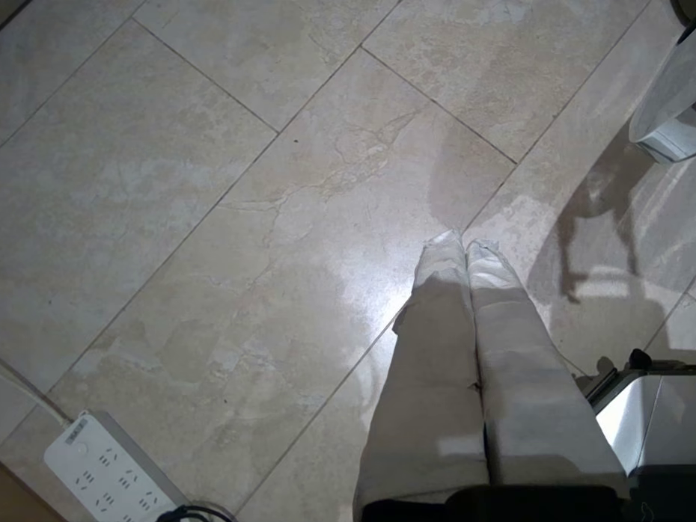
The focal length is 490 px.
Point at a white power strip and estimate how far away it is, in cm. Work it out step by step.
Pixel: (94, 457)
Endpoints: (84, 504), (141, 451)
Size in pixels = √((141 - 84)² + (504 - 451)²) = 78 px
Actual size ≈ 11.1 cm
Depth = focal length × actual size / size in pixels = 490 × 11.1 / 78 = 69.7 cm
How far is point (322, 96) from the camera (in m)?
0.82
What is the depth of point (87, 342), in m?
0.78
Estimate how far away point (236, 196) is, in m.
0.80
